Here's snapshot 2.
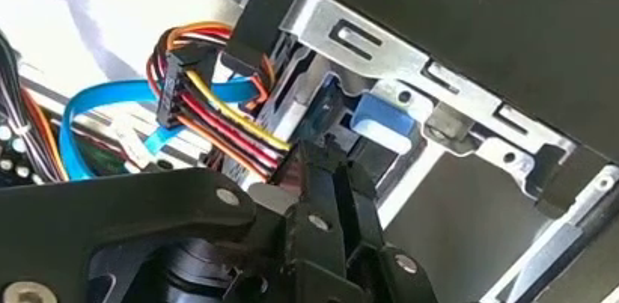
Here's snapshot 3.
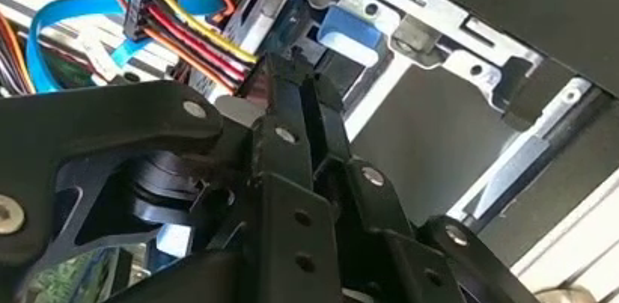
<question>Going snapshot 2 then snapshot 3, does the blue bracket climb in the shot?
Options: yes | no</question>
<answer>yes</answer>
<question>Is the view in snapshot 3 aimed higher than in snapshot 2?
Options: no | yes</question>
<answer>no</answer>
